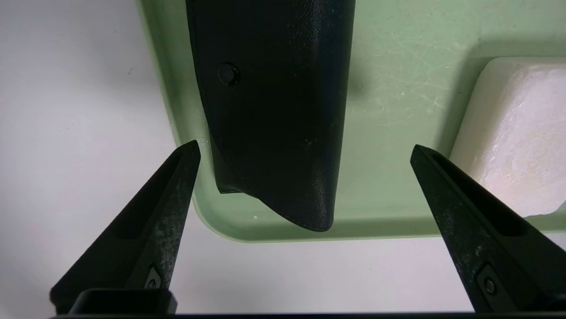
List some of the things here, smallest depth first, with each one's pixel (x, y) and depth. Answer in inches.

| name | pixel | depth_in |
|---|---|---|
| black leather case | [272, 75] | 4.6 |
| white block | [511, 138] | 5.4 |
| green tray | [415, 65] | 5.8 |

